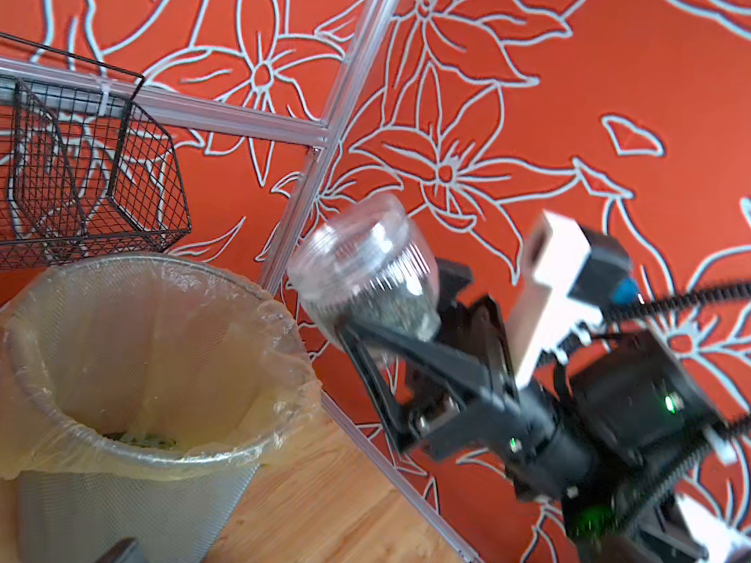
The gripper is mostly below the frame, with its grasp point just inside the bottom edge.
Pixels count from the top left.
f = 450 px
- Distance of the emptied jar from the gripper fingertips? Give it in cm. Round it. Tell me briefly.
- 15 cm away.
